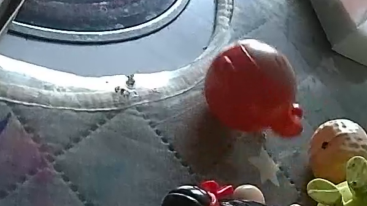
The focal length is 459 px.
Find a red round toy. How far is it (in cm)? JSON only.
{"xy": [251, 86], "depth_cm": 22.5}
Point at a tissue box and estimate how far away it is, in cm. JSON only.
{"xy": [350, 11], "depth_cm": 37.1}
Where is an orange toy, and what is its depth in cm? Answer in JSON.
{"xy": [338, 144], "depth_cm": 26.3}
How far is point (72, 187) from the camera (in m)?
0.178
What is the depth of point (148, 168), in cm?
20.7
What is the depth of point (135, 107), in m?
0.219
